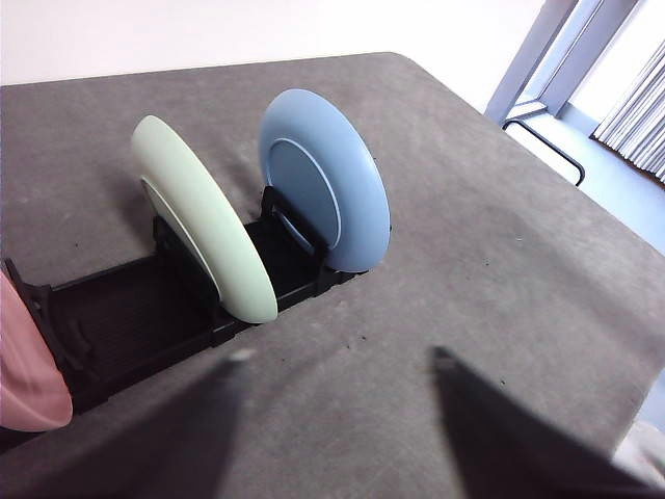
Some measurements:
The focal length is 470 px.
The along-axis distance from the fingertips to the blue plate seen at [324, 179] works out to 0.302 m.
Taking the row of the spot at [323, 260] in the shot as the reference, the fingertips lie below it.
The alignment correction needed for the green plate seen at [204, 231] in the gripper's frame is 0.095 m left and 0.031 m down.
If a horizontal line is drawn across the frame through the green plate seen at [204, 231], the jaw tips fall below it.
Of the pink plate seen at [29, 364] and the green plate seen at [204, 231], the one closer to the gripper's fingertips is the green plate.
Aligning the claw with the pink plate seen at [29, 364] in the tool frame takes 0.219 m left and 0.121 m down.
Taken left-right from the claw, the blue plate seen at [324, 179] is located 0.015 m left.
